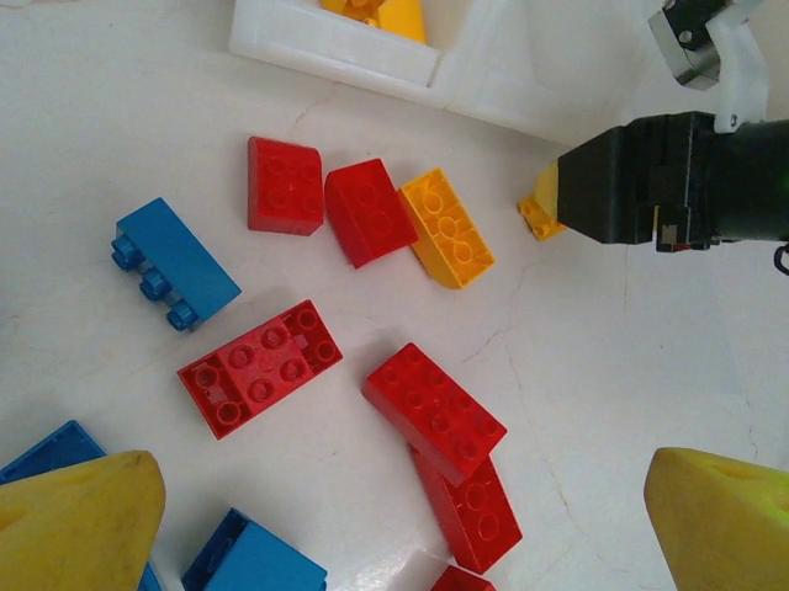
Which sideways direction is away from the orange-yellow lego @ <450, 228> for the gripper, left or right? left
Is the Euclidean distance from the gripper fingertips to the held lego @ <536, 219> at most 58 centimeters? yes
